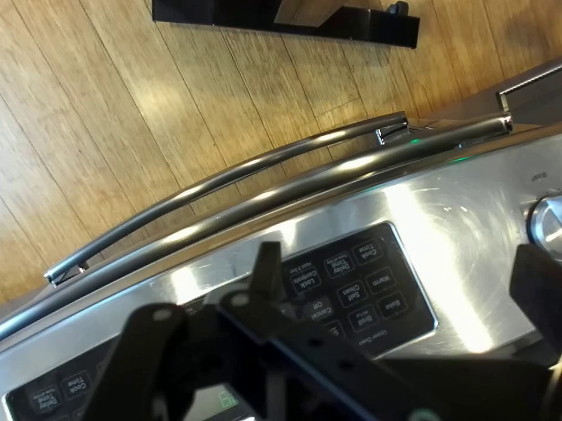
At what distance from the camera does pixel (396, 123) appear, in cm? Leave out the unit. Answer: 70.1
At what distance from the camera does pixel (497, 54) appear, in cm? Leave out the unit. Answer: 116.0
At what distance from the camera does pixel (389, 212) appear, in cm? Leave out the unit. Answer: 29.9
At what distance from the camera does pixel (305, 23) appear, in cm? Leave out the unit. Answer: 104.9
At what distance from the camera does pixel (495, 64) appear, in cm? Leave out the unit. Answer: 116.4
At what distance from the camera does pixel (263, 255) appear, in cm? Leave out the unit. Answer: 14.5
